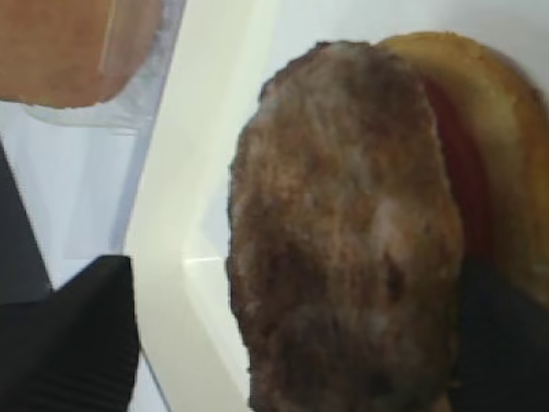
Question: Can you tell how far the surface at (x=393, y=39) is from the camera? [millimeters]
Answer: Approx. 164 mm.

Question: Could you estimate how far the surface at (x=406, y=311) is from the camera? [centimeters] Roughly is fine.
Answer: Approx. 12 cm.

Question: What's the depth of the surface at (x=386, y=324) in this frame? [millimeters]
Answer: Approx. 120 mm.

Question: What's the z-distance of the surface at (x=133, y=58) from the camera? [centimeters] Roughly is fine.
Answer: Approx. 31 cm.

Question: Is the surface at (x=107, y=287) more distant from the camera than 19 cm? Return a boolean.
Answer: False

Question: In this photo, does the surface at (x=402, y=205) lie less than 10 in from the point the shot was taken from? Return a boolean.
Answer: True

